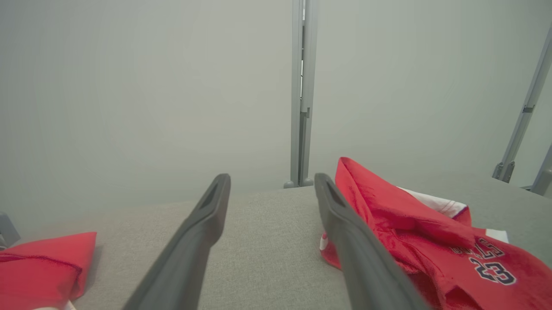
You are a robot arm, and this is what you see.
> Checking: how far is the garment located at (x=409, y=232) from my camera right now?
24.5 cm
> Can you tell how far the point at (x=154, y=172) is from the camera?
64.3 cm
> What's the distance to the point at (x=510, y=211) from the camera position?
35.5 cm
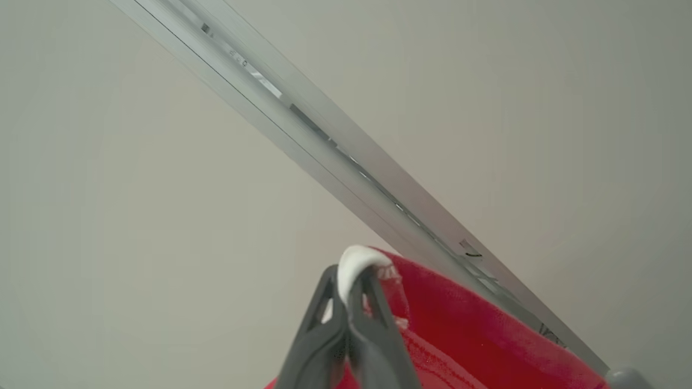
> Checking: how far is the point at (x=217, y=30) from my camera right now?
37.0 cm
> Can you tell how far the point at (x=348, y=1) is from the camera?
32.7 cm
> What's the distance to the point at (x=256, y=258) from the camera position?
45.1 cm
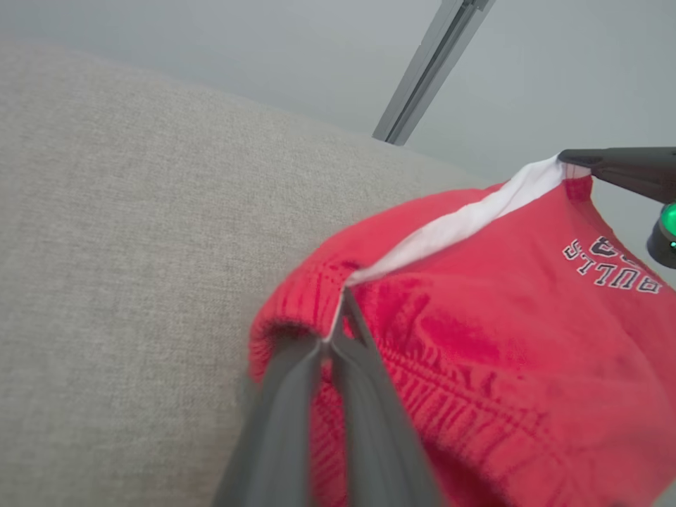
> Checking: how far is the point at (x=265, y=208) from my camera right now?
16.8 cm
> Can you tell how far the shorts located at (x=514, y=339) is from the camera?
14.2 cm
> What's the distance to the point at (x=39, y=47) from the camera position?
19.9 cm
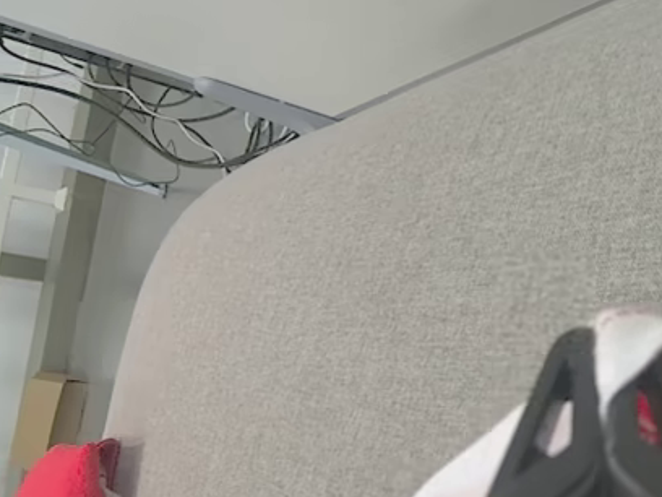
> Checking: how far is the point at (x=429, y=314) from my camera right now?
28.6 cm
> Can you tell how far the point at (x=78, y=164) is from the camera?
159.3 cm
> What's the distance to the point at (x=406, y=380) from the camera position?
28.3 cm
